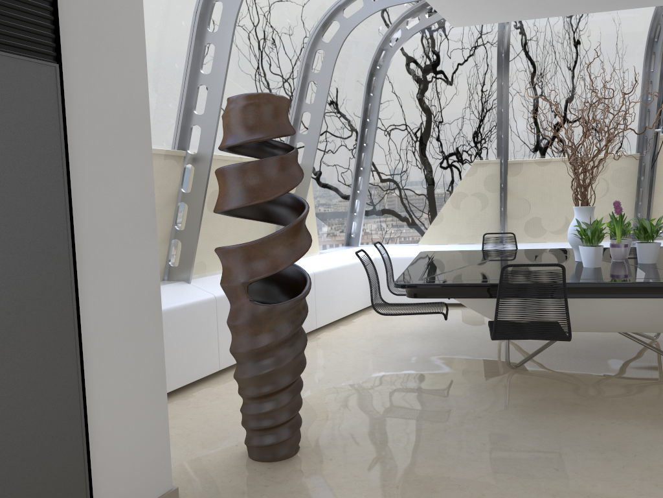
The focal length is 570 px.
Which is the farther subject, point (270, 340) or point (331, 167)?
point (331, 167)

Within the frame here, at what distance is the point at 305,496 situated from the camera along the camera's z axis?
8.32 ft

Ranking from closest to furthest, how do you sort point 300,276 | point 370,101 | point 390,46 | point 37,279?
point 37,279, point 300,276, point 390,46, point 370,101

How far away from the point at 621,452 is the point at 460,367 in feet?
5.31

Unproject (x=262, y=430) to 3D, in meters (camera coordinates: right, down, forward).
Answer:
(-0.34, 0.91, 2.87)

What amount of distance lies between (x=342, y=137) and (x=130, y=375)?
15.8 feet

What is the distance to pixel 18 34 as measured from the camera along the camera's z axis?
1889mm

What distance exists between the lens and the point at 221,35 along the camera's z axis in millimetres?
4110

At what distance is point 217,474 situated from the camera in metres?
2.78

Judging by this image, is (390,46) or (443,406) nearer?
(443,406)

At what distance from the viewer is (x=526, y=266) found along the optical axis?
314 centimetres

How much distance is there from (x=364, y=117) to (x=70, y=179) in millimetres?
5302

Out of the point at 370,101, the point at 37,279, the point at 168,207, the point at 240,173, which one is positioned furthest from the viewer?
the point at 370,101

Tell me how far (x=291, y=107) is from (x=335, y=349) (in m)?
2.34

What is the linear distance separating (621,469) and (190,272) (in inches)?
123

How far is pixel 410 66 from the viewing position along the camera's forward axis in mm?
6704

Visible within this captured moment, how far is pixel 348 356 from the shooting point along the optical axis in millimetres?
4843

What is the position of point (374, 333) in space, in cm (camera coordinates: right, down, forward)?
(43, 84, 568)

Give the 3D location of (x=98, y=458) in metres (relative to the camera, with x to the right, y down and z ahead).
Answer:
(-0.89, 0.80, 2.18)

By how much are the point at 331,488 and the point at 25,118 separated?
195 centimetres

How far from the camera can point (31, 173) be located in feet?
6.30

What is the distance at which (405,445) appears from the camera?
119 inches

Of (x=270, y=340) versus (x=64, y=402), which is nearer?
(x=64, y=402)
